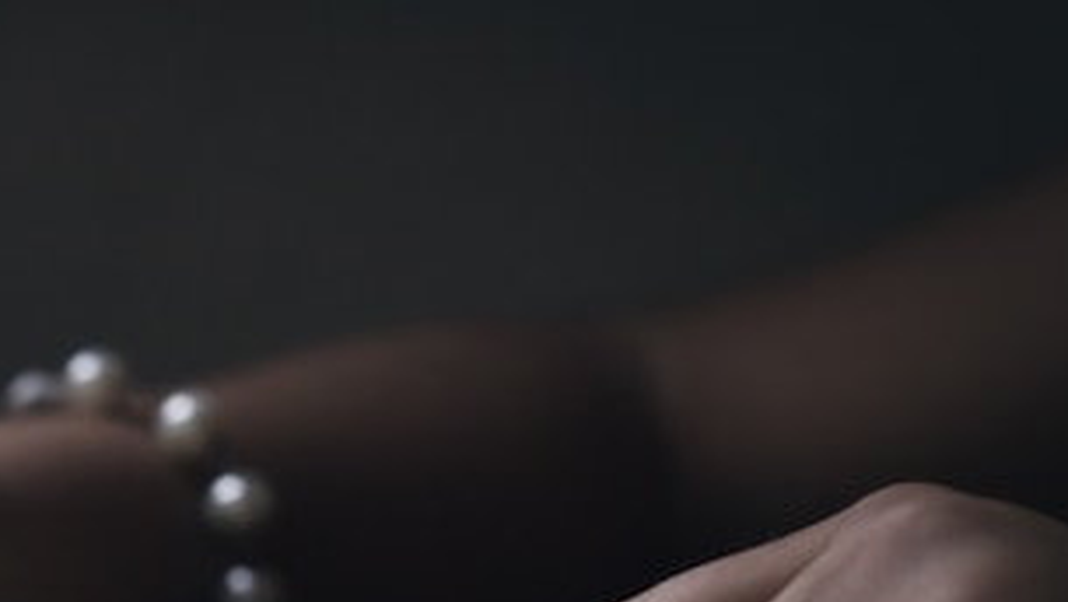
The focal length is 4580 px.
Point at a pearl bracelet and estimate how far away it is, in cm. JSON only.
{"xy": [180, 446], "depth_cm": 83.2}
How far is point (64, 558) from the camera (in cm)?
78.3
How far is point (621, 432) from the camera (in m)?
0.884
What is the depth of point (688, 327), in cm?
91.2
